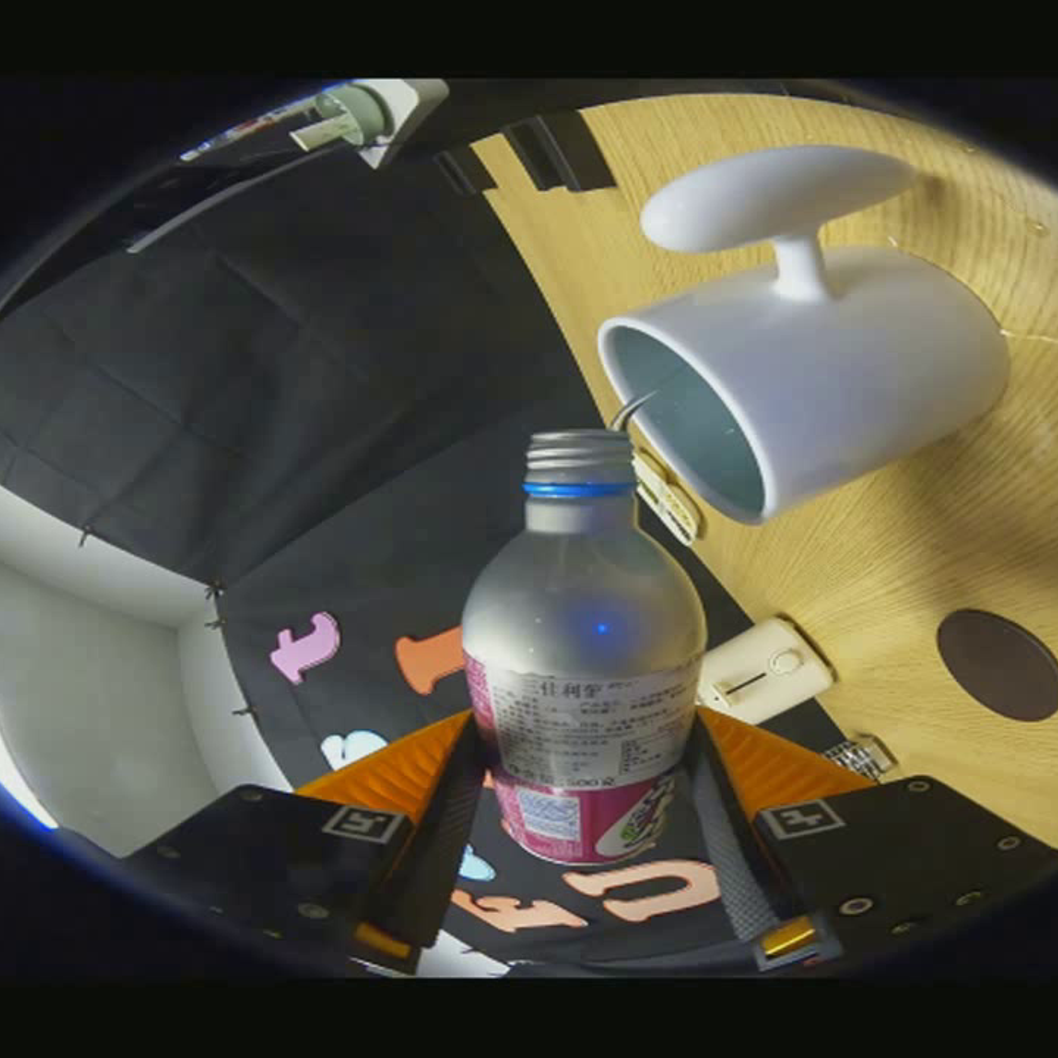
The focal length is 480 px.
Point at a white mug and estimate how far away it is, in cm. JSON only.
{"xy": [822, 362], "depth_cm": 7.9}
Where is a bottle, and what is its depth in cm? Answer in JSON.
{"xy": [587, 619], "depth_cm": 9.9}
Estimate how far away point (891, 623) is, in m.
0.26
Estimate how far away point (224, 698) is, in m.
1.50
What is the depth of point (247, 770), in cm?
136.6
